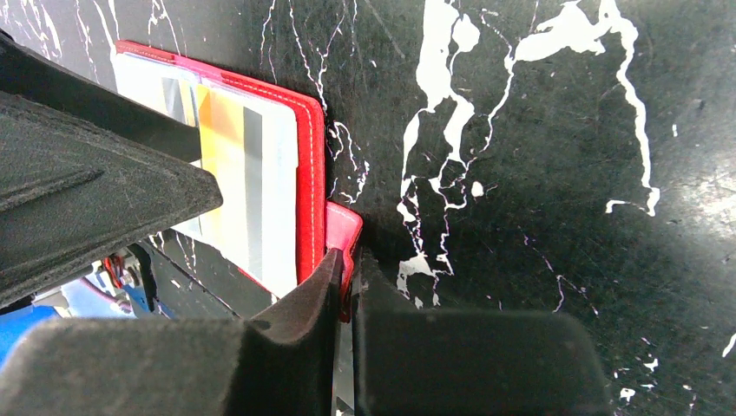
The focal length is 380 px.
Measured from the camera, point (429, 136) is 4.6 in away.
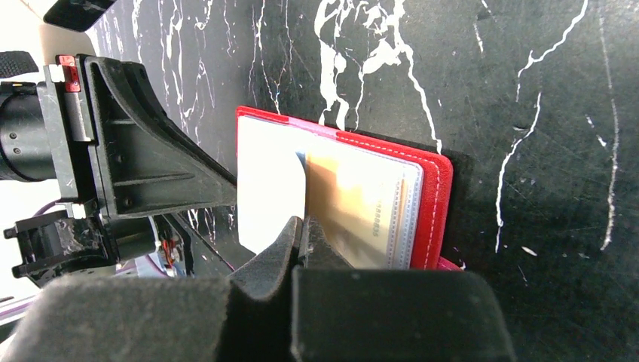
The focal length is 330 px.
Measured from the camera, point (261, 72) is 7.8 in away.
